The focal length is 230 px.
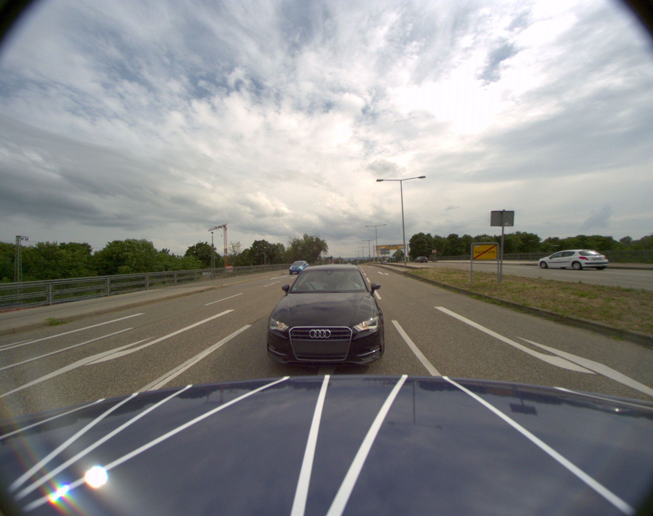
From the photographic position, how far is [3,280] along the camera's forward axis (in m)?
52.2

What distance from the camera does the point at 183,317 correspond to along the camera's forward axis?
7637 millimetres

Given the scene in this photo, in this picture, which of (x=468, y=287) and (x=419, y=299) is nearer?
(x=419, y=299)

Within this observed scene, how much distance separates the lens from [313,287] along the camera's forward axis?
6085 millimetres

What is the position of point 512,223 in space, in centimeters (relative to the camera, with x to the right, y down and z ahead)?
(711, -144, 885)

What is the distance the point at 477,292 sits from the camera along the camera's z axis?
28.5 ft

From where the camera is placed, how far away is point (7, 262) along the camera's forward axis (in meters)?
57.0

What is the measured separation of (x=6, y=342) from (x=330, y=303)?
28.3 feet

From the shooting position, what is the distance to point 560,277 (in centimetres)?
1233

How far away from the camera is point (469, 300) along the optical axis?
332 inches

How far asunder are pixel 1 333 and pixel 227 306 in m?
5.61

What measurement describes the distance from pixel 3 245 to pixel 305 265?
95.4 meters

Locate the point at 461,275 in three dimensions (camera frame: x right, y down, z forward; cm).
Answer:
(780, 88, 1339)

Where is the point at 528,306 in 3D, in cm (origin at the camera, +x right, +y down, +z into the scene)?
(549, 126, 628)

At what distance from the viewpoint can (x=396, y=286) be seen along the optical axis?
1258cm

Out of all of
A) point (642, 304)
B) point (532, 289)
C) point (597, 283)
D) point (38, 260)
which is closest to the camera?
point (642, 304)

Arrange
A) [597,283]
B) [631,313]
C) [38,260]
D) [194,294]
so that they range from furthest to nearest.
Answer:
[38,260] → [194,294] → [597,283] → [631,313]

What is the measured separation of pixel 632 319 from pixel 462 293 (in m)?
4.30

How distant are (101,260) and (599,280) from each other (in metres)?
93.1

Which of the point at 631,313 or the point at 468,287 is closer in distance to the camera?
the point at 631,313

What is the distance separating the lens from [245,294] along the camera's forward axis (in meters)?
12.0

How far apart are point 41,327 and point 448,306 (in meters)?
12.3

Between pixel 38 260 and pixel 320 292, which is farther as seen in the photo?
pixel 38 260
